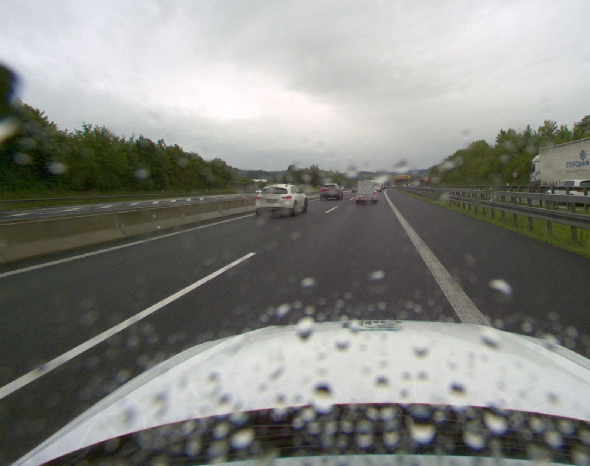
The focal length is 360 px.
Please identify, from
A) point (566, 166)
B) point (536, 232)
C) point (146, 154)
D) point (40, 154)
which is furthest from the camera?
point (146, 154)

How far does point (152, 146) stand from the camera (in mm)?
77006

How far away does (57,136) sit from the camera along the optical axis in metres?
53.0

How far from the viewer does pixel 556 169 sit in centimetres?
2395

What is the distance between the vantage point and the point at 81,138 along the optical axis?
62854mm

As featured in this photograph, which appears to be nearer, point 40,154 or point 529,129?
point 40,154

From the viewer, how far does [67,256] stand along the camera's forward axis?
379 inches

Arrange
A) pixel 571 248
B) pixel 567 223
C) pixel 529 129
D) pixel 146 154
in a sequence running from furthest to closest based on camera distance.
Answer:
pixel 146 154 > pixel 529 129 > pixel 567 223 > pixel 571 248

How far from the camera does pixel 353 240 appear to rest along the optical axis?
9861 millimetres

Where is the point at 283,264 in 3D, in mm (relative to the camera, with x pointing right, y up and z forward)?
(-143, -580, 7396)

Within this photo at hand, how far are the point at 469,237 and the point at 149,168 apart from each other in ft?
241

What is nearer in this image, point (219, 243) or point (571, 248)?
point (571, 248)

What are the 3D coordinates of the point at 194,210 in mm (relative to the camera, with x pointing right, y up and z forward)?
(-4113, 1050, 16882)

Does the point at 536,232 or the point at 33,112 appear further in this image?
the point at 33,112

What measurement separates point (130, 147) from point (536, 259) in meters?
78.2

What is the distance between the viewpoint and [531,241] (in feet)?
27.5

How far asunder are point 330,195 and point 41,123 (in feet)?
126

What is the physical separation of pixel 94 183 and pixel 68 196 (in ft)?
19.6

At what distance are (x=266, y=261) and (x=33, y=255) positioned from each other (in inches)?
213

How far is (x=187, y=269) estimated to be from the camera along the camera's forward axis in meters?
7.40

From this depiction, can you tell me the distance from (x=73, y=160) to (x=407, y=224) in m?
57.7

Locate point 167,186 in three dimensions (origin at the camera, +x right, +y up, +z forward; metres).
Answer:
(-25.52, 10.04, 82.23)

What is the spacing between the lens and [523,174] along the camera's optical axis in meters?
49.9
